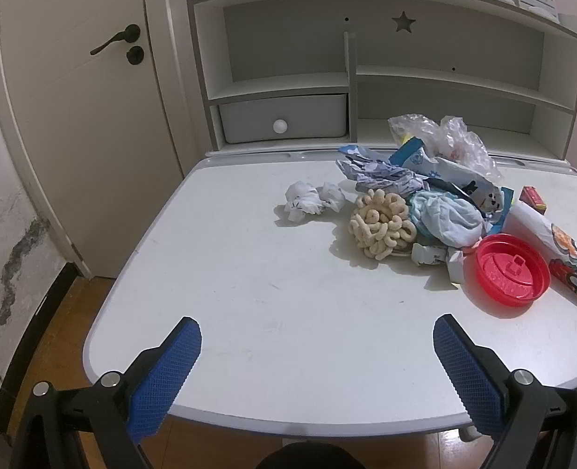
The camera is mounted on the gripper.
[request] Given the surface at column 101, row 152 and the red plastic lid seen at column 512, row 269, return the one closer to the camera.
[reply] The red plastic lid seen at column 512, row 269.
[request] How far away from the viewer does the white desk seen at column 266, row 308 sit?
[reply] 0.237m.
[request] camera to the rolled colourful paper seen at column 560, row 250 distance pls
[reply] 0.191m.
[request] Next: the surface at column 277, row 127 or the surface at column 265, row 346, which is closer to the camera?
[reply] The surface at column 265, row 346.
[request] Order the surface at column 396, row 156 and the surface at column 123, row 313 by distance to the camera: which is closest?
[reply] The surface at column 123, row 313.
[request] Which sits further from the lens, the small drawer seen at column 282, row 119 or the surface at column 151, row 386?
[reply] The small drawer seen at column 282, row 119.
